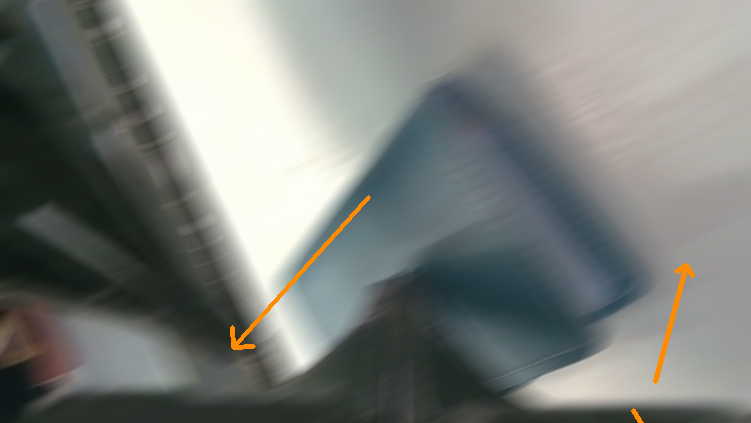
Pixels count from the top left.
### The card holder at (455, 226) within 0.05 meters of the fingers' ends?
Yes

